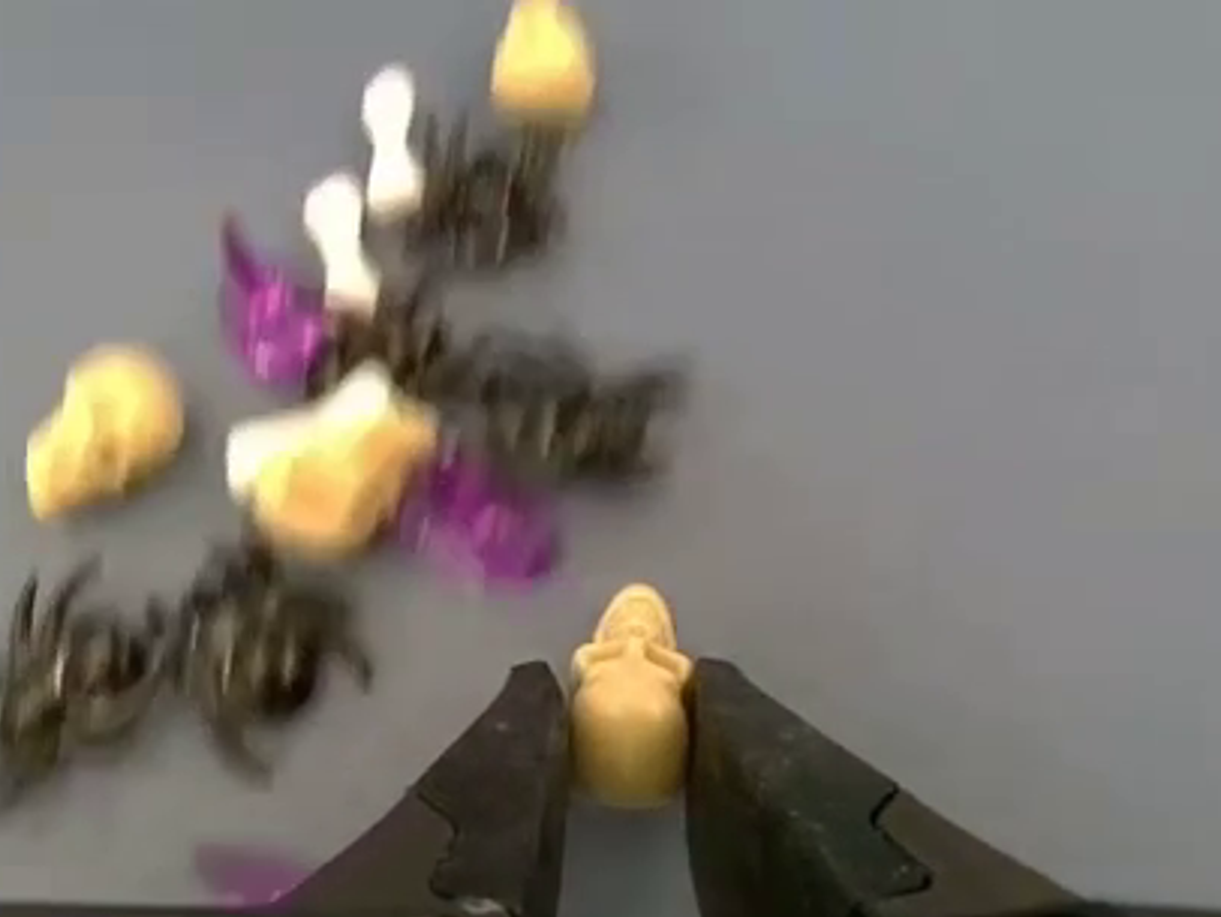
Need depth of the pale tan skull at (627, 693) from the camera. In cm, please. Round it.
Around 10 cm.
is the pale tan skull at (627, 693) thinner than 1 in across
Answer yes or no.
Yes.
